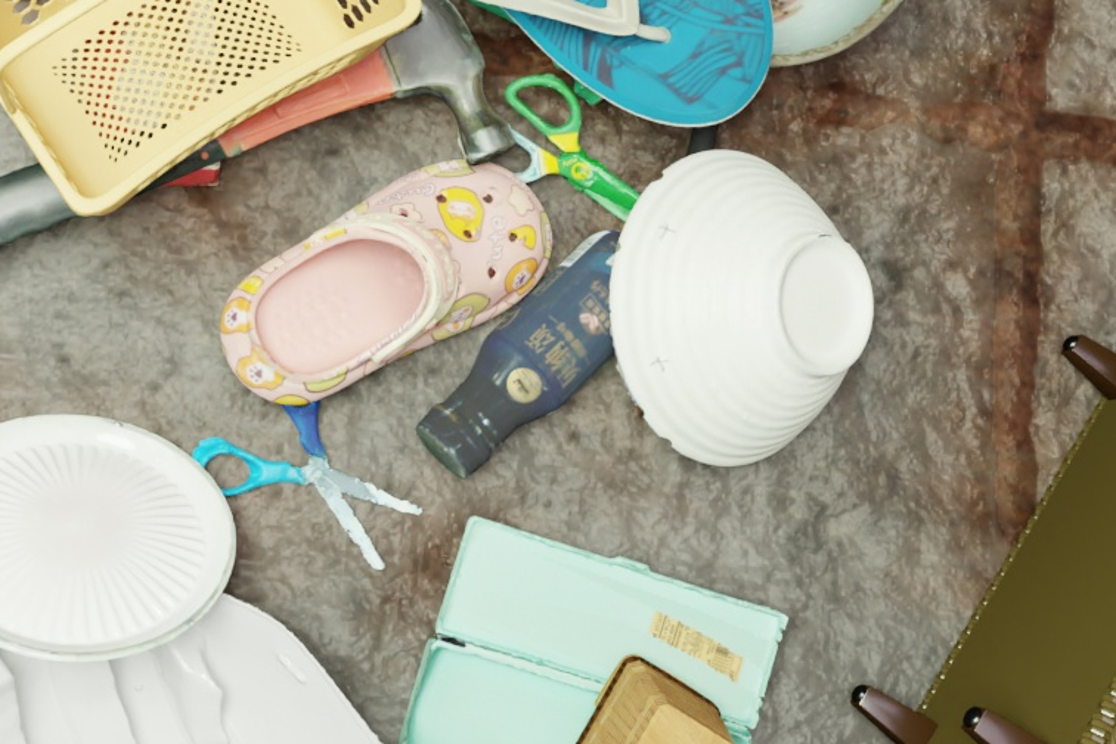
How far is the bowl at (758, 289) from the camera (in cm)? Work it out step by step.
Edge pixels: (737, 150), (737, 466)
Real size parallel to the image plane ~ 17.0 cm
Size in pixels = 466 - 150 = 316 px
Focal length ~ 1350 px
Depth = focal length * real size / size in pixels = 1350 * 17.0 / 316 = 72.6 cm
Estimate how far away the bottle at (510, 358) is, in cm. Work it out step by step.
Edge pixels: (417, 435), (620, 233)
Real size parallel to the image plane ~ 15.6 cm
Size in pixels = sqrt((620 - 417)**2 + (435 - 233)**2) = 286 px
Depth = focal length * real size / size in pixels = 1350 * 15.6 / 286 = 73.6 cm
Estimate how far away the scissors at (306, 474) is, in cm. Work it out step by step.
Edge pixels: (193, 450), (419, 514)
Real size parallel to the image plane ~ 12.7 cm
Size in pixels = sqrt((419 - 193)**2 + (514 - 450)**2) = 235 px
Depth = focal length * real size / size in pixels = 1350 * 12.7 / 235 = 73.0 cm
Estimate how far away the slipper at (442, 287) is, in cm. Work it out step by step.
Edge pixels: (225, 360), (541, 203)
Real size parallel to the image plane ~ 18.7 cm
Size in pixels = sqrt((541 - 225)**2 + (360 - 203)**2) = 353 px
Depth = focal length * real size / size in pixels = 1350 * 18.7 / 353 = 71.5 cm
